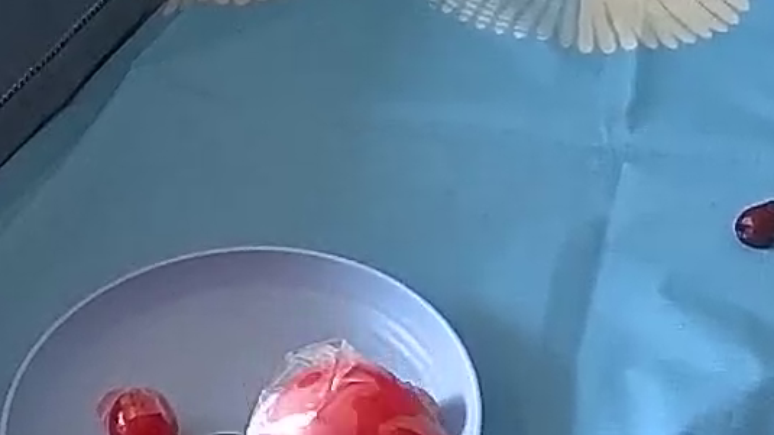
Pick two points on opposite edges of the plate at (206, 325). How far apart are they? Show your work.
Physical size ≈ 19.7 cm
Opposite edges: (2, 415), (449, 324)
Size in the image = sqrt((449 - 2)^2 + (415 - 324)^2) = 456 px
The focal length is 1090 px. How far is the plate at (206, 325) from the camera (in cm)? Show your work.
Distance from the camera = focal length * physical size / size in the image = 1090 * 19.7 / 456 = 47.1 cm
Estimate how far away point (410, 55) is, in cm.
69.0
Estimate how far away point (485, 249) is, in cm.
54.6
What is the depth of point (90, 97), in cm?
67.9
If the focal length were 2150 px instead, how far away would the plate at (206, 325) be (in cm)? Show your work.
Distance from the camera = focal length * physical size / size in the image = 2150 * 19.7 / 456 = 92.9 cm
